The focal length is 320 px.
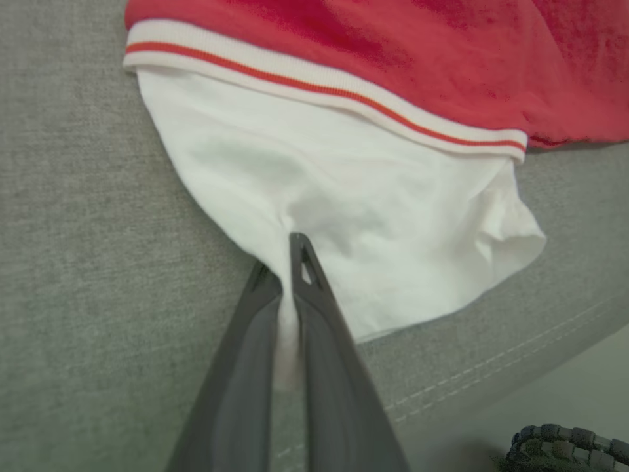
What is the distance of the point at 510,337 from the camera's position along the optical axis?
0.135 meters

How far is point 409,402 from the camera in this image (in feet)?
0.358

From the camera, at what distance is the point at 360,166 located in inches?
4.90

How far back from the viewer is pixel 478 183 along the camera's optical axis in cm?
13.8

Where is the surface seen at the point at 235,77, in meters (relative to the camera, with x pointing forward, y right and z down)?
(0.110, -0.028, -0.057)

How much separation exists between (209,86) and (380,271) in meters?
0.089

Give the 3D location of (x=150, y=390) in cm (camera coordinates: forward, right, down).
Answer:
(7.8, -4.2, 4.0)

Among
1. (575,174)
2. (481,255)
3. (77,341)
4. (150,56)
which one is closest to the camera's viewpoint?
(77,341)

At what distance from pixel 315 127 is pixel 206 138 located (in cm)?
4.1

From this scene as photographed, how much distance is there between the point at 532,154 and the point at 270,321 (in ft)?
0.558

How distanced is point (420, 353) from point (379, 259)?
0.114ft

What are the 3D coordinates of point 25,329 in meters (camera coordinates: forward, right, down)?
(0.070, -0.071, 0.023)

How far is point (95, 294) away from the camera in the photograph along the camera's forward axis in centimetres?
7.8

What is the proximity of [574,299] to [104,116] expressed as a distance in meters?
0.210

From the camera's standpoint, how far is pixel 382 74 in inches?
5.20

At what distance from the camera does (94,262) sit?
0.080 metres

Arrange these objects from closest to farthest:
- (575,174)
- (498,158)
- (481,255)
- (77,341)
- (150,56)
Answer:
(77,341) < (150,56) < (481,255) < (498,158) < (575,174)

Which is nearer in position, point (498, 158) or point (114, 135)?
point (114, 135)

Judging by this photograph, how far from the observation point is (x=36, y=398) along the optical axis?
68 mm

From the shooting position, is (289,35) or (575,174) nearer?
(289,35)

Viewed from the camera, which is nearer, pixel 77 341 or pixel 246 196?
pixel 77 341

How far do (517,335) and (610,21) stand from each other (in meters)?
0.213

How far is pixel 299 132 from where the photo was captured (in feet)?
0.378
